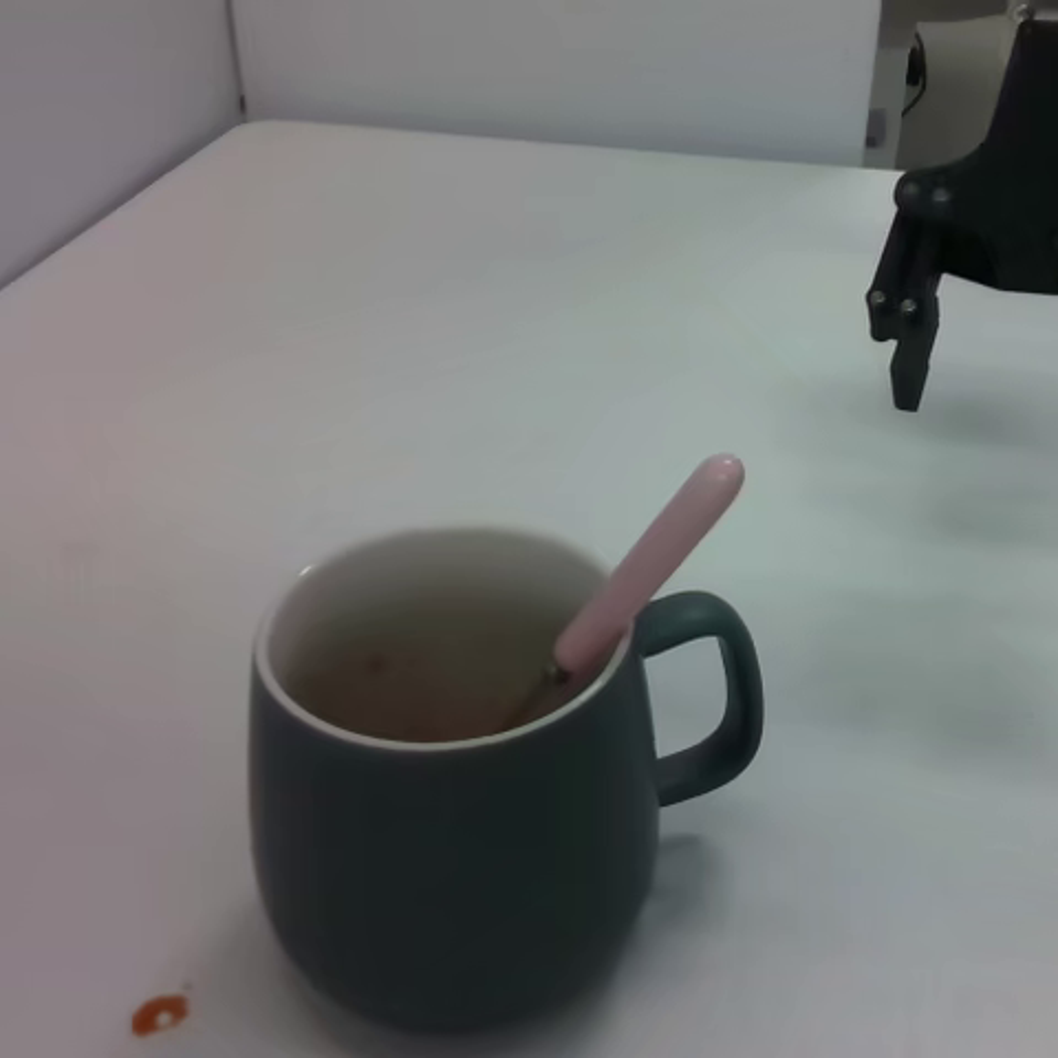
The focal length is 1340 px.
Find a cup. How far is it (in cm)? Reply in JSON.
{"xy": [470, 818], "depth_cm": 25.7}
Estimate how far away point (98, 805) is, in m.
0.349
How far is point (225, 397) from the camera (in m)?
0.536
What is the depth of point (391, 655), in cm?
32.1
